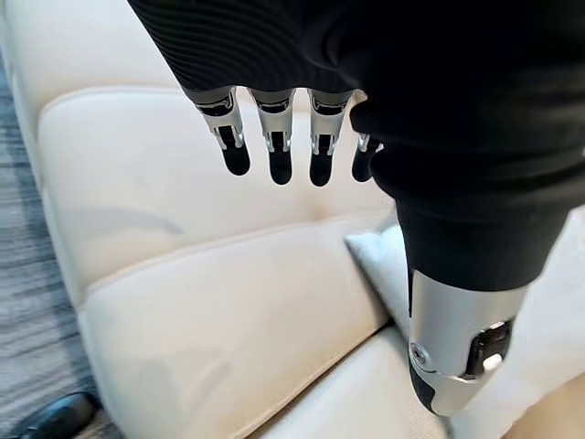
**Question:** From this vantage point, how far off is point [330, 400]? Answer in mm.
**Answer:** approximately 339 mm

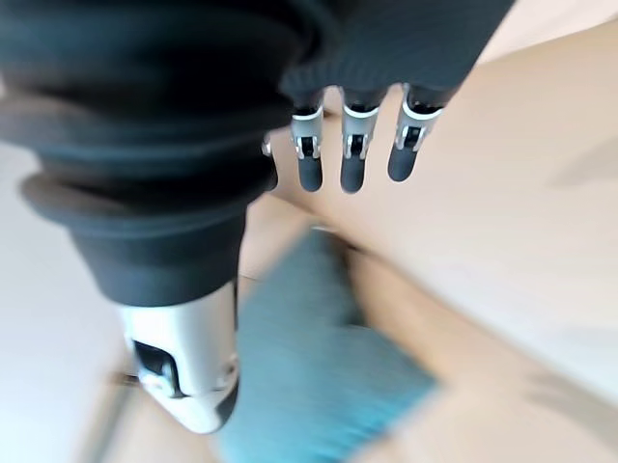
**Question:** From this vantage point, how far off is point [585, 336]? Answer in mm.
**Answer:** approximately 230 mm

